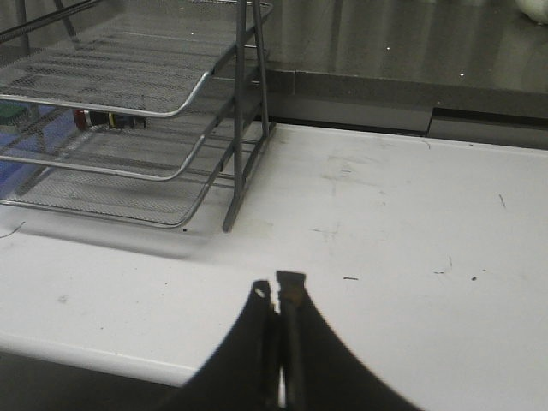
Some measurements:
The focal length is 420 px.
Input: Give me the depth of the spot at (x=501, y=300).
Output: 42.9 cm.
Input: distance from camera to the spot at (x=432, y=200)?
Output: 56.4 cm.
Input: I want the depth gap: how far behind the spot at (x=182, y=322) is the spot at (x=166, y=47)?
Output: 16.6 cm.
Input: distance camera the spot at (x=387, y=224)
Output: 52.2 cm.
